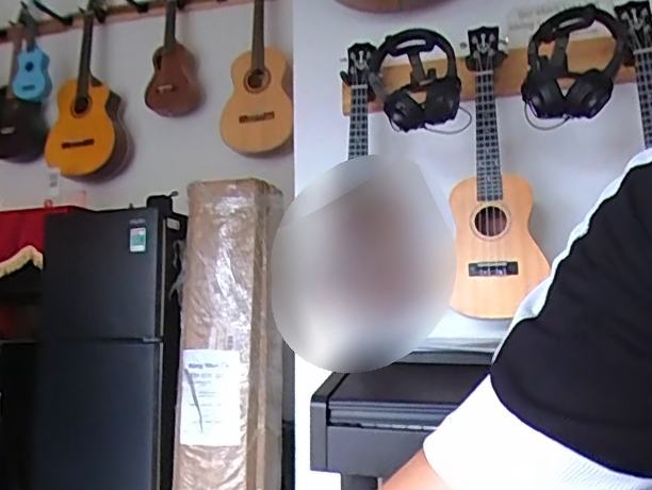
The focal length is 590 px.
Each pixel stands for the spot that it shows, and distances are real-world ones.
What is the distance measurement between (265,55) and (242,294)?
1.083 metres

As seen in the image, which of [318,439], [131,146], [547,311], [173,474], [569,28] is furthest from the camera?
[131,146]

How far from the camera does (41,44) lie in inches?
96.04

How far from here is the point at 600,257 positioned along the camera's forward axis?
0.275 meters

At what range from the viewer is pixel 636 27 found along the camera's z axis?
1.090 metres

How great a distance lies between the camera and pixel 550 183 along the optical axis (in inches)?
46.64

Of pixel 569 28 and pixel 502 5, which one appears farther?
pixel 502 5

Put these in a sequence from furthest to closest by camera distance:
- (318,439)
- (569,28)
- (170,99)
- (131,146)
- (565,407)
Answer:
(131,146) → (170,99) → (569,28) → (318,439) → (565,407)

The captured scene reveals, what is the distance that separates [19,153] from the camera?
2.553 meters

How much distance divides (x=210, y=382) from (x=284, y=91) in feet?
4.230

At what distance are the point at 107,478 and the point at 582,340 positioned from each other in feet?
6.481

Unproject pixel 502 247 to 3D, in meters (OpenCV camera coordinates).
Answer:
(0.325, 0.005, 1.093)

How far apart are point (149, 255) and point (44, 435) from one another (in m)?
0.730

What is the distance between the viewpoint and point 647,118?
3.479 ft

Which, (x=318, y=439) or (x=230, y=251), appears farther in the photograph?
(x=230, y=251)

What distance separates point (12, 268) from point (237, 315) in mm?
989

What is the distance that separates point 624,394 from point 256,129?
6.792 feet

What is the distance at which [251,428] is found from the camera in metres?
1.812

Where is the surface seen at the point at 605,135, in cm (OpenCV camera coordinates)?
(55.4, -21.6, 117.5)

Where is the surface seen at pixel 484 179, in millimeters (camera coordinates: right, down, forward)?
(297, -123, 1111)

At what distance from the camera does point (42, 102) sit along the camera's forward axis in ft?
7.545

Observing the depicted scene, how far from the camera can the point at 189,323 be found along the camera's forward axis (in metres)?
1.902
